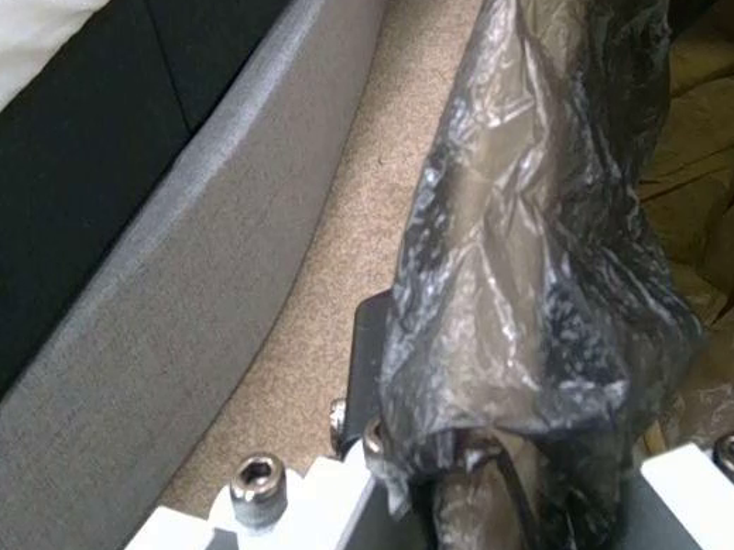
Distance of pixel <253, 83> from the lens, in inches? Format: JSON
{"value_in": 25.1}

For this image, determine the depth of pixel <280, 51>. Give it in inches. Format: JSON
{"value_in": 26.6}

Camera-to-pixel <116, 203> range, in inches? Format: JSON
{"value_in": 19.9}

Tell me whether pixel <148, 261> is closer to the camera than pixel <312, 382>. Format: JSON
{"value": true}

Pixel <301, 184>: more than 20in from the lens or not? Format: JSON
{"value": true}

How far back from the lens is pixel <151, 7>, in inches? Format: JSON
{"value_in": 20.7}

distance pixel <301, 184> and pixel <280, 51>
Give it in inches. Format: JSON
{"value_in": 4.2}

